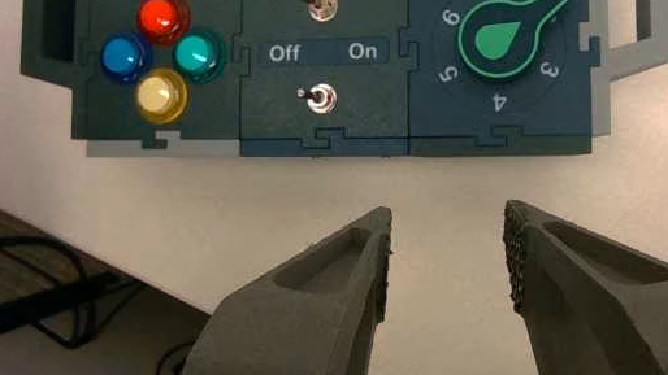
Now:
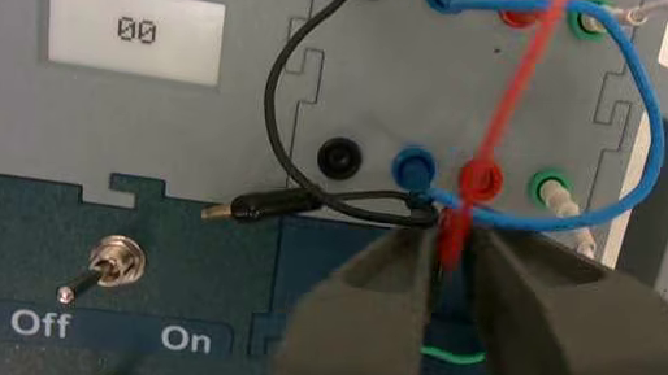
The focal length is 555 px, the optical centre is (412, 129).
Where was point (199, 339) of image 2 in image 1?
[370, 49]
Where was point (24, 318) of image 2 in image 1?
[276, 51]
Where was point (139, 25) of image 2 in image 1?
out of view
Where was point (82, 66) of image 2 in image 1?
out of view
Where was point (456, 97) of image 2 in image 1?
out of view
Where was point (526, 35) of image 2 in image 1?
out of view
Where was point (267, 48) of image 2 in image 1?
out of view
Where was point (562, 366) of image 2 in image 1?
on the gripper
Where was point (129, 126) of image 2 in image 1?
out of view
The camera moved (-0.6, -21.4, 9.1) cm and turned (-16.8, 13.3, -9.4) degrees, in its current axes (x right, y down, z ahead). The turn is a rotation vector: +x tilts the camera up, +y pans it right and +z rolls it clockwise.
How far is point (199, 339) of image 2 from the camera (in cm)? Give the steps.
Same point in image 1: (370, 49)
Lens distortion: small
Without the rotation = (370, 49) rotated by (16.8, -13.3, 9.4) degrees = (255, -157)
Shift in y = -157 − 339 = -496 px
Pixels from centre = -157 − 129 = -286 px
Depth = (focal length × move down − pixels from centre × move ahead) ÷ shift = (555 × (-21.4) − (-286) × 9.1) ÷ (-496) = (-11877 − (-2602.6)) ÷ (-496) = -9274.4 ÷ (-496) = 18.7 cm
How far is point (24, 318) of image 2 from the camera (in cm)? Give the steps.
Same point in image 1: (276, 51)
Lens distortion: small
Without the rotation = (276, 51) rotated by (16.8, -13.3, 9.4) degrees = (139, -183)
Shift in y = -183 − 318 = -501 px
Pixels from centre = -183 − 129 = -312 px
Depth = (focal length × move down − pixels from centre × move ahead) ÷ shift = (555 × (-21.4) − (-312) × 9.1) ÷ (-501) = (-11877 − (-2839.2)) ÷ (-501) = -9037.8 ÷ (-501) = 18.0 cm
